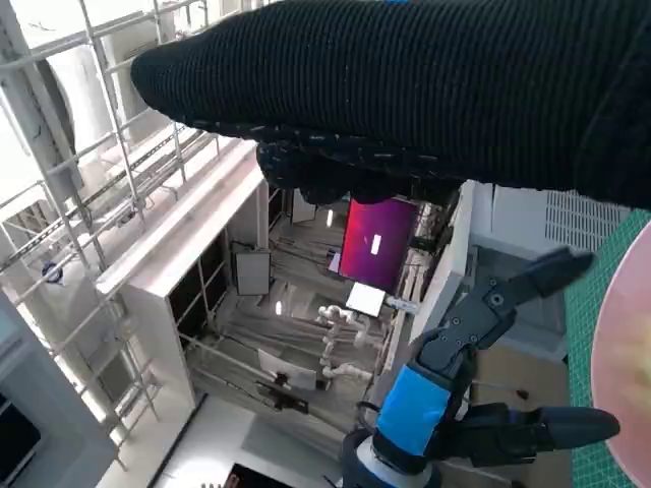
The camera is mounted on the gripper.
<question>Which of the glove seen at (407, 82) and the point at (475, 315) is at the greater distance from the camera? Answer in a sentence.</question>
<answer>Comparing how far the glove seen at (407, 82) and the point at (475, 315) are from the camera, the farther is the point at (475, 315).</answer>
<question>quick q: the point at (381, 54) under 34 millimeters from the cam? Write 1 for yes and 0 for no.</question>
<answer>0</answer>
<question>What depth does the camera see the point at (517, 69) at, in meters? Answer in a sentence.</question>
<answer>The estimated depth of the point at (517, 69) from the camera is 0.070 meters.</answer>
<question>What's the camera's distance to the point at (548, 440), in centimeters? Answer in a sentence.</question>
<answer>Measured from the camera, the point at (548, 440) is 24.2 centimeters away.</answer>
